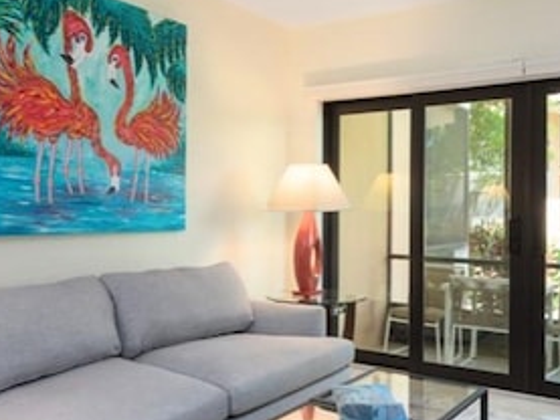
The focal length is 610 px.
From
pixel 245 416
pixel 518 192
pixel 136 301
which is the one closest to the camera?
pixel 245 416

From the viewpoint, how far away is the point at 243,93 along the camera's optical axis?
4.11m

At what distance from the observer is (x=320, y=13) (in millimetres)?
4144

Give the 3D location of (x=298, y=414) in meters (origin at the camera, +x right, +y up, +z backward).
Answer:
(0.08, -0.76, -2.23)

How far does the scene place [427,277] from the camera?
408 cm

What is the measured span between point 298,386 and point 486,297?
63.7 inches

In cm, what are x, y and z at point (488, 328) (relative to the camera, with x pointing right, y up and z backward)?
(136, -77, -381)

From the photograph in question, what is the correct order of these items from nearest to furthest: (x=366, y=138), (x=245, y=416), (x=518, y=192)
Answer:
(x=245, y=416) → (x=518, y=192) → (x=366, y=138)

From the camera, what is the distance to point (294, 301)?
156 inches

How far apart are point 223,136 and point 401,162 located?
1.25 metres

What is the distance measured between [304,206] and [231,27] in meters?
1.32

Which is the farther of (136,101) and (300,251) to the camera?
(300,251)

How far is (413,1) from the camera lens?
12.6 ft

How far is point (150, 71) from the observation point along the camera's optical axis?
343cm

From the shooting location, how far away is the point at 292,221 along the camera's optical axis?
4484 mm

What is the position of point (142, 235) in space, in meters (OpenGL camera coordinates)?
(-0.75, -0.14, -3.45)

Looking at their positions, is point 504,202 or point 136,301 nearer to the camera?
point 136,301

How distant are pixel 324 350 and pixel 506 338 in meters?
1.38

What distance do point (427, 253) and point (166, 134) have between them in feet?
6.23

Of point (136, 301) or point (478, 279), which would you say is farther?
point (478, 279)

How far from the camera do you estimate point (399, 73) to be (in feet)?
13.1

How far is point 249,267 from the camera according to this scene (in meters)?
4.16

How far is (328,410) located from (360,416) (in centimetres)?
16
